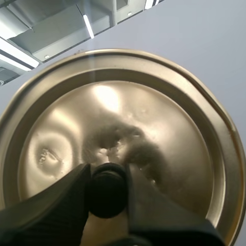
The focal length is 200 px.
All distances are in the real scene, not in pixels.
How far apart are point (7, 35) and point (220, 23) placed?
8.247 feet

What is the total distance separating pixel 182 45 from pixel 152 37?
0.170 ft

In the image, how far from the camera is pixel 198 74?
0.33 meters

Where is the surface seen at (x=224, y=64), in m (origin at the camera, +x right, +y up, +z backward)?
(0.171, 0.099, -0.327)

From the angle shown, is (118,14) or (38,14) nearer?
(38,14)

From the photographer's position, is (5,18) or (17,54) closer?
(5,18)

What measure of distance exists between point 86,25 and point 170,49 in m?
2.90

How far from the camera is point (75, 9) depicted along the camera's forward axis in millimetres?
2370

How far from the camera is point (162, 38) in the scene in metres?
0.33

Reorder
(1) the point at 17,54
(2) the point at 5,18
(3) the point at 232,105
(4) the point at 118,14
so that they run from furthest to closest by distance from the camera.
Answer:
1. (4) the point at 118,14
2. (1) the point at 17,54
3. (2) the point at 5,18
4. (3) the point at 232,105

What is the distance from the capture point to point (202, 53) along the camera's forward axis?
1.080 ft

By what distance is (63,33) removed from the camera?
2.78 meters

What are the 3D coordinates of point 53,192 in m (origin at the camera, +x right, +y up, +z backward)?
(-0.029, -0.030, -0.085)

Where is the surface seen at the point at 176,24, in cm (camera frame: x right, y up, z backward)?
(9.2, 16.8, -33.3)

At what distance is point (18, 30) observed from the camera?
224.3 cm

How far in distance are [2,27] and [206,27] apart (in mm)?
2360

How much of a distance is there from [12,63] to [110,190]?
2892 mm

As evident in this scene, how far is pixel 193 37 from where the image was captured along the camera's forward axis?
33.1 centimetres

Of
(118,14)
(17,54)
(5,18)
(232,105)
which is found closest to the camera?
(232,105)

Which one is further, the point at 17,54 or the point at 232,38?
the point at 17,54

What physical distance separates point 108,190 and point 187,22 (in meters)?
0.33

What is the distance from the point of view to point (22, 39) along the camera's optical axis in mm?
2457

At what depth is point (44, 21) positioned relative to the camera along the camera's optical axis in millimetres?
2318
